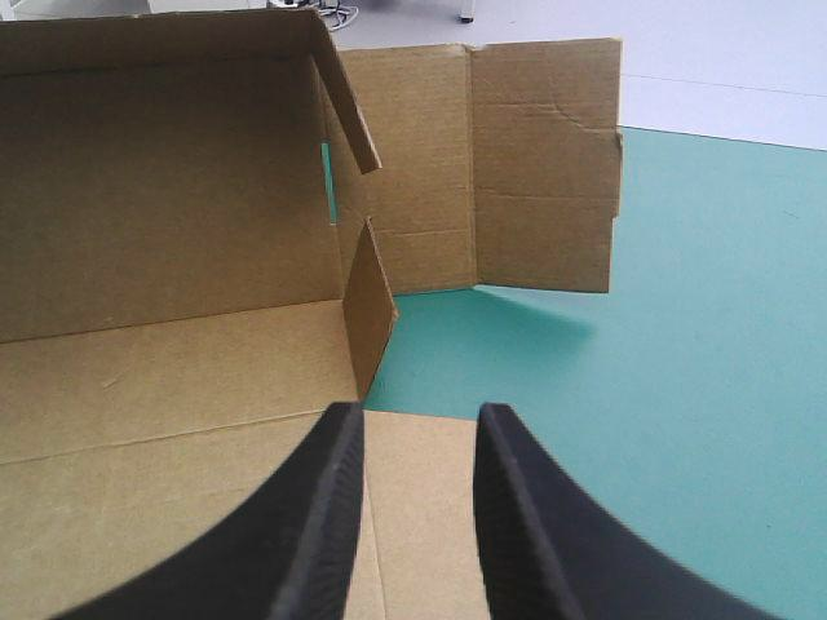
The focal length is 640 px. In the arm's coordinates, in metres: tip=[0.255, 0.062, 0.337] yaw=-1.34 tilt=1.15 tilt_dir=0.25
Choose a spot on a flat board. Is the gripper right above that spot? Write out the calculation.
Flat board: pixel (169, 389)
Where the gripper would land: below the picture
Offset right in the picture ~ -0.172 m
Offset up in the picture ~ 0.183 m
Picture right, in the arm's axes = (cos(yaw), sin(yaw)) = (cos(-1.34), sin(-1.34)) = (0.229, -0.973)
Picture up, in the arm's axes = (-sin(yaw), cos(yaw)) = (0.973, 0.229)
Move = offset right * picture right + offset up * picture up = -0.172 * (0.229, -0.973) + 0.183 * (0.973, 0.229) = (0.139, 0.209) m
Goal = tip + move = (0.255, 0.062) + (0.139, 0.209) = (0.394, 0.271) m
Length of the move = sqrt(0.139**2 + 0.209**2) = 0.251 m
Lined up (within 0.02 m)? 0.251 >= 0.02, so no
